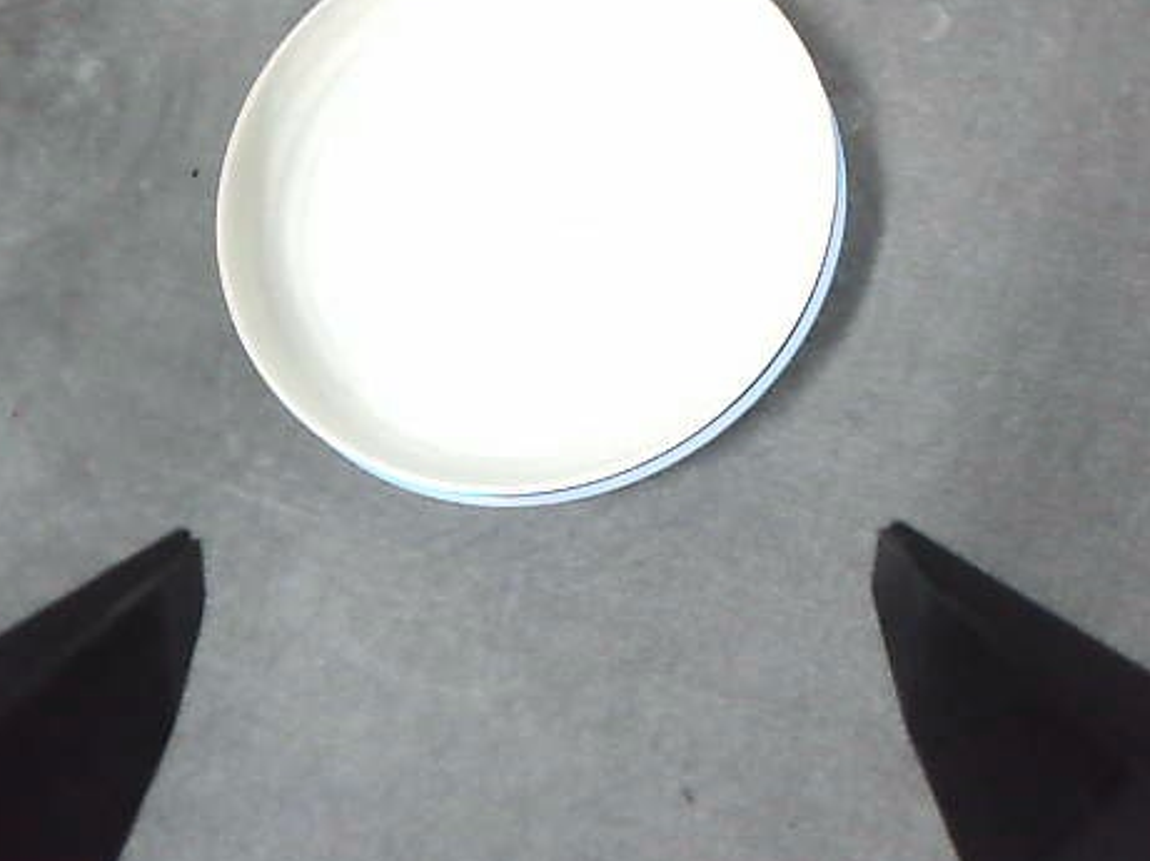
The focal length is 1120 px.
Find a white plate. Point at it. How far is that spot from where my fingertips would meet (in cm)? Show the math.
Where the fingertips would meet: at (547, 563), depth ≈ 12.3 cm
White plate: at (525, 198), depth ≈ 39.0 cm
Forward = object depth − fingertip depth = 39.0 − 12.3 = 26.7 cm
Right of the fingertips ≈ -0.6 cm
Down from the fingertips ≈ -6.3 cm
Distance = √(forward² + right² + down²) = √(26.7² + (-0.6)² + (-6.3)²) = 27.4 cm
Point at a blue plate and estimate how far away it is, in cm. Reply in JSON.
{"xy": [831, 235], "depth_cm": 33.6}
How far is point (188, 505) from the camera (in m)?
0.38
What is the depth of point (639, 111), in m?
0.39
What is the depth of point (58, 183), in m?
0.45
